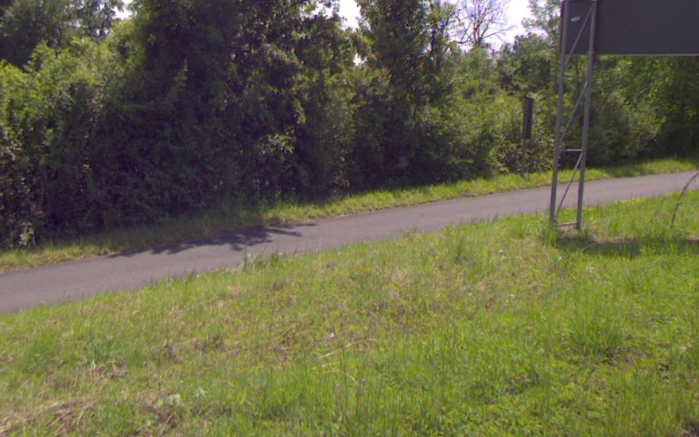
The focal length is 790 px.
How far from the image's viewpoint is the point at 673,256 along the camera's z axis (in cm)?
831

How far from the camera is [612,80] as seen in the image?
23980mm

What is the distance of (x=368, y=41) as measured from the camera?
19.3 m

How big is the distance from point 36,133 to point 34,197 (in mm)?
1077

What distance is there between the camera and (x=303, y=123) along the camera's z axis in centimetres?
1541

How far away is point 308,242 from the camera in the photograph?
11947mm

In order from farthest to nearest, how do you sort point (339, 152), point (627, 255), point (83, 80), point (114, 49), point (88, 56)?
point (339, 152) → point (114, 49) → point (88, 56) → point (83, 80) → point (627, 255)

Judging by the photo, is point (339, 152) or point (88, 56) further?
point (339, 152)

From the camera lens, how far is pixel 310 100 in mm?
16369

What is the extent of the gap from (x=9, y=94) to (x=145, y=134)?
2796mm

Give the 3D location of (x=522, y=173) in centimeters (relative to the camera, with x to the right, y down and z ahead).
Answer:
(419, -112, 2036)

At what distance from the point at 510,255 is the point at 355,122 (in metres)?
7.38

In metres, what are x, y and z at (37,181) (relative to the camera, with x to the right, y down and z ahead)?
(-4.90, -0.52, 11.90)

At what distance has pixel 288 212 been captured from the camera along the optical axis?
13.9m

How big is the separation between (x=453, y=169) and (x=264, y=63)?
16.7 ft

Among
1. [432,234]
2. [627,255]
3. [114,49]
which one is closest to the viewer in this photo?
[627,255]

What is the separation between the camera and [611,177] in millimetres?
19904

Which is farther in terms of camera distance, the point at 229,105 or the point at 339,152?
the point at 339,152

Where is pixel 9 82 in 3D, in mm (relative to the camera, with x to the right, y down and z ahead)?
(-5551, -2099, 12158)

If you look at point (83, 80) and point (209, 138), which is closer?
point (83, 80)

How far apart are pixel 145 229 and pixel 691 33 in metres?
8.09

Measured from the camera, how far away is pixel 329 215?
1418 centimetres

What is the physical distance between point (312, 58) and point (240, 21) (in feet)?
7.02
